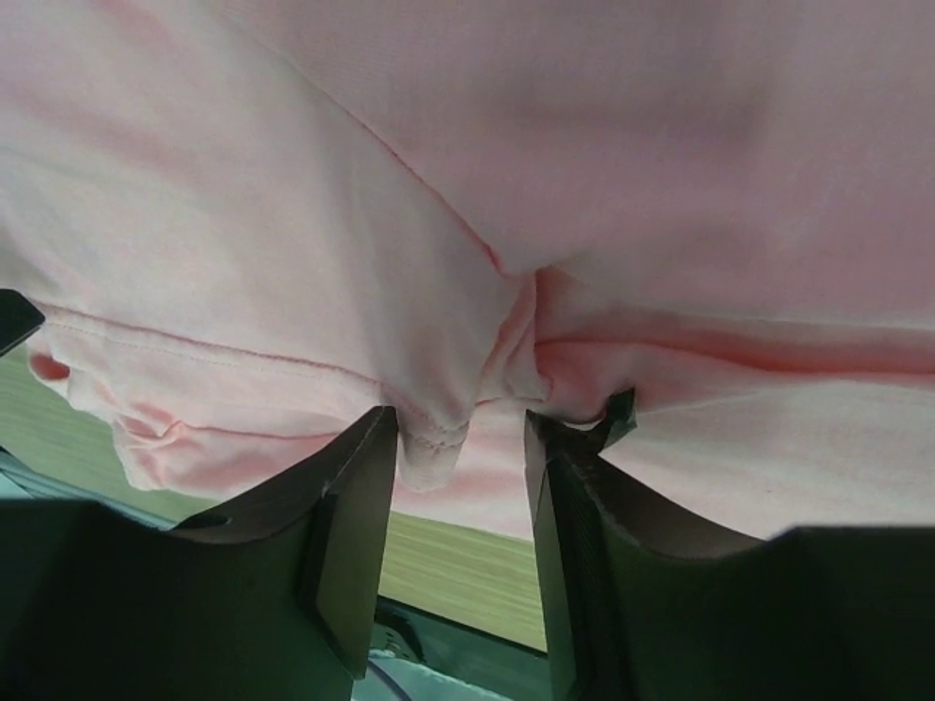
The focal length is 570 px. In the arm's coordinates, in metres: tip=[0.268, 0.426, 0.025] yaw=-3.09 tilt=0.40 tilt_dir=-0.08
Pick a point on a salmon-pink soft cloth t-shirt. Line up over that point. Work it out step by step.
Salmon-pink soft cloth t-shirt: pixel (289, 215)
Going straight down, the gripper lands at: (459, 418)
Error right in the image ≈ -0.038 m
Error up in the image ≈ 0.053 m
Image right, in the arm's axes = (cos(yaw), sin(yaw)) = (cos(-3.09), sin(-3.09)) = (-0.999, -0.052)
Image up, in the arm's axes = (-sin(yaw), cos(yaw)) = (0.052, -0.999)
Move = error right * image right + error up * image up = -0.038 * (-0.999, -0.052) + 0.053 * (0.052, -0.999) = (0.041, -0.051) m
Target = tip + move = (0.268, 0.426) + (0.041, -0.051) = (0.309, 0.375) m
Distance to move = sqrt(0.041^2 + (-0.051)^2) = 0.065 m
Lined up before the move (within 0.02 m)? 0.065 >= 0.02, so no
